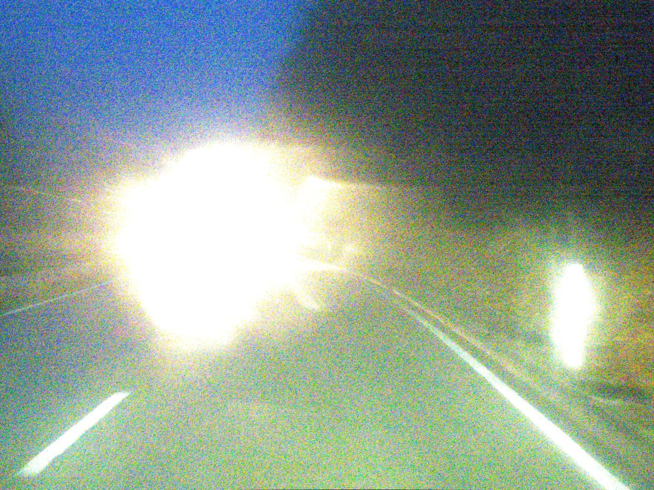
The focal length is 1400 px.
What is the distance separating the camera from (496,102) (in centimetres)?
4068

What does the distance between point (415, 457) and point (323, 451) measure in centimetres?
65

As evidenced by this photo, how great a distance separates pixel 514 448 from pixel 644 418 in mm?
1399

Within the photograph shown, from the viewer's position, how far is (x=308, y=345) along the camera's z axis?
1739cm

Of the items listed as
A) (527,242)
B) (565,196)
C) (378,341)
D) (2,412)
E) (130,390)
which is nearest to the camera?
(2,412)

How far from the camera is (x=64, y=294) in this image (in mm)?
28550

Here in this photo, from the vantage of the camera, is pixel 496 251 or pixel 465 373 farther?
pixel 496 251

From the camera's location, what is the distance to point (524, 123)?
36.4 meters

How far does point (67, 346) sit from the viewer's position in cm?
1680

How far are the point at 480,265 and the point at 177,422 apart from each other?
2629 centimetres

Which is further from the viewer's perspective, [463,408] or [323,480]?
[463,408]

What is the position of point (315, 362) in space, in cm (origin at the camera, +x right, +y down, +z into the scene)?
(-13, 131, 1568)

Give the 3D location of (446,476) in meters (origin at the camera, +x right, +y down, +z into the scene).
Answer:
(0.72, 1.40, 8.50)

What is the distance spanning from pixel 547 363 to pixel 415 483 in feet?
20.6

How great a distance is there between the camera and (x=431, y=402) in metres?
12.1

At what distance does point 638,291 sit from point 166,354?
7475 millimetres

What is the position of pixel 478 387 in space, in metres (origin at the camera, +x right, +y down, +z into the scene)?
(1.45, 1.36, 13.36)

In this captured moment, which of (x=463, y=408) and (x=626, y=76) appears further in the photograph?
(x=626, y=76)

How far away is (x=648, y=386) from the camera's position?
12.9 metres

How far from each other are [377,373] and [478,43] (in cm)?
2831

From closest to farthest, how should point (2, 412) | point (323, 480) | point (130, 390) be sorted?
1. point (323, 480)
2. point (2, 412)
3. point (130, 390)

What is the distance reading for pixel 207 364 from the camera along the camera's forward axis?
14802mm

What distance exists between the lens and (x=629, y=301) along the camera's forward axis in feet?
64.5
